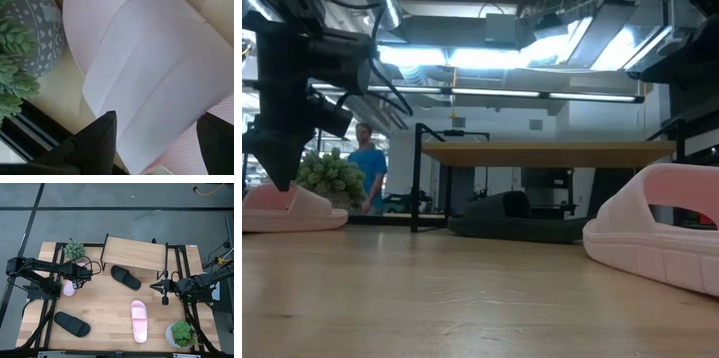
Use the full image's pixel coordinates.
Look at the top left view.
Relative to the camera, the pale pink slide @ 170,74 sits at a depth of 11.2 centimeters.
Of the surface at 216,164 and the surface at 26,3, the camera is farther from the surface at 26,3.
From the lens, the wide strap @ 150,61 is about 12.0 centimeters away.
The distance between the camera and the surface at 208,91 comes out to 10.2 centimeters.
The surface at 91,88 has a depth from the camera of 15.5 centimeters.
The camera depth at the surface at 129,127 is 13.2 centimeters.
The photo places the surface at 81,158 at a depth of 7.0 centimeters.
